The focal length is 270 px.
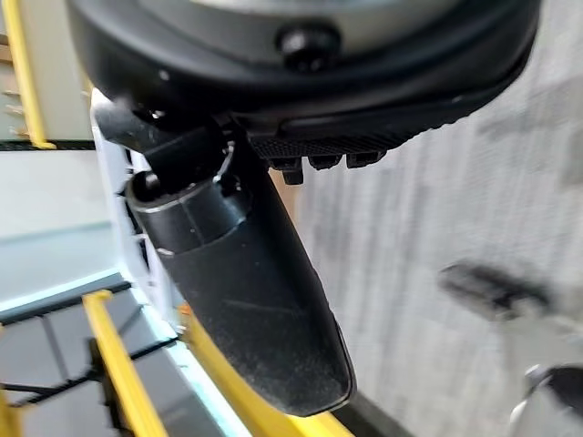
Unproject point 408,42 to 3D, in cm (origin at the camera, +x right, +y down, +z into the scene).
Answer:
(1.9, -3.0, 4.4)

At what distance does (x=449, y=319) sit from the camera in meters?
0.655

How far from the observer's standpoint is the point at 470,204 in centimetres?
57.8

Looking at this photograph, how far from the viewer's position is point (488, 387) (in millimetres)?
612

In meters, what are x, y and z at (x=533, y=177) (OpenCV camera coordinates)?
(0.440, -0.092, 0.498)

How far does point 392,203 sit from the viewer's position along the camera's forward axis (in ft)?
2.330

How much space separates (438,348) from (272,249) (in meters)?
0.788

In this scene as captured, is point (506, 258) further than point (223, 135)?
Yes

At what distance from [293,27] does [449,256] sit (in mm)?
695

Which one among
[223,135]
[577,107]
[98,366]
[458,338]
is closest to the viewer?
[223,135]

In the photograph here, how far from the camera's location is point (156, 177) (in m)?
0.065

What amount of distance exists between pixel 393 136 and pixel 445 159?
627 millimetres

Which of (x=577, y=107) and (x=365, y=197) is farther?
(x=365, y=197)

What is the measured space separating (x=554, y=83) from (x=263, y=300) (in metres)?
0.646

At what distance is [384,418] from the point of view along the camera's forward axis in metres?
0.870

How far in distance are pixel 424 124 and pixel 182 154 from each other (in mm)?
54

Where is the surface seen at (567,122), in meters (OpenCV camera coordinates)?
(0.461, -0.175, 0.451)

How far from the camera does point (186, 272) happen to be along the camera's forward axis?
0.064m

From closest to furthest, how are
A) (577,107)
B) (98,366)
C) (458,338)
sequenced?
(577,107) → (458,338) → (98,366)

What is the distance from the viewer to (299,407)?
0.286ft

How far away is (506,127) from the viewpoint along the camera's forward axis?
1.679ft

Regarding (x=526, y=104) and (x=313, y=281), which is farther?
(x=526, y=104)

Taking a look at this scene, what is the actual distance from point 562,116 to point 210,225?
64.3 centimetres
